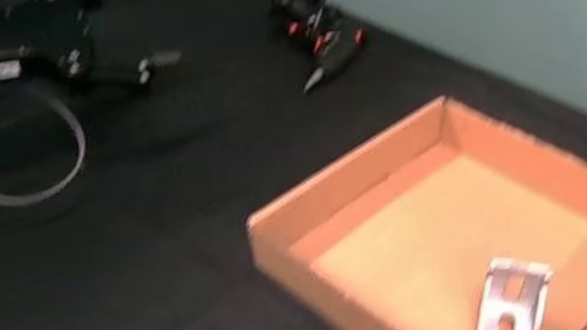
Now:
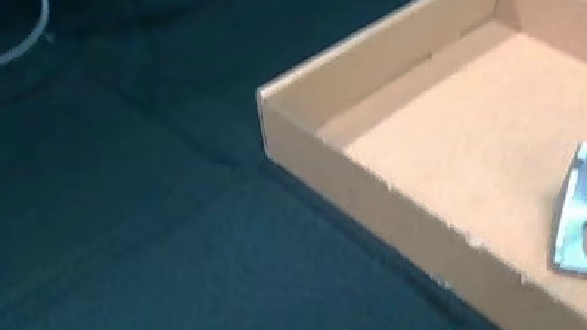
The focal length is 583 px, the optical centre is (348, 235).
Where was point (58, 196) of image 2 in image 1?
[91, 302]
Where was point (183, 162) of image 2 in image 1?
[190, 272]
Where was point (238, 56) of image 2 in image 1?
[233, 180]
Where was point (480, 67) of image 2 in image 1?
[427, 185]
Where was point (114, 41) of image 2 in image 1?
[133, 168]
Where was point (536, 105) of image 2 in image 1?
[470, 217]
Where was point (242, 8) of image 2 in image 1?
[236, 136]
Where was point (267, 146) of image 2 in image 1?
[255, 258]
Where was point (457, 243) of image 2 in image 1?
out of view
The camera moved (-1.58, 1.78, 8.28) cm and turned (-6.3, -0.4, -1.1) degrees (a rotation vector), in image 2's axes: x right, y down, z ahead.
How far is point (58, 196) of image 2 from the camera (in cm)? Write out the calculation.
Match in image 1: (91, 302)
Lens distortion: small
Corrected for the turn = (91, 302) rotated by (6.3, 0.4, 1.1) degrees = (97, 233)
Parallax in x = 97 - 58 = 39 px
Pixels from centre = 97 - 348 = -251 px
Depth = (focal length * move right - pixels from centre * move ahead) / parallax = (583 * (-1.58) - (-251) * 8.28) / 39 = (-921.14 - (-2078.28)) / 39 = 1157.14 / 39 = 29.7 cm
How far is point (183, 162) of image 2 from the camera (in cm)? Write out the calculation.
Match in image 1: (190, 272)
Lens distortion: small
Corrected for the turn = (190, 272) rotated by (6.3, 0.4, 1.1) degrees = (194, 205)
Parallax in y = 205 - 162 = 43 px
Pixels from centre = 205 - 235 = -30 px
Depth = (focal length * move down - pixels from centre * move ahead) / parallax = (583 * 1.78 - (-30) * 8.28) / 43 = (1037.74 - (-248.4)) / 43 = 1286.14 / 43 = 29.9 cm
